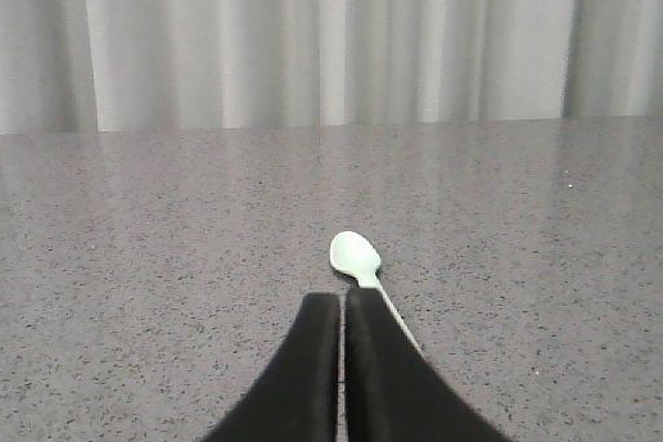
how far the spoon at <353, 256> from gripper fingers
Use inches. Say it as you would aloud.
Twelve inches.
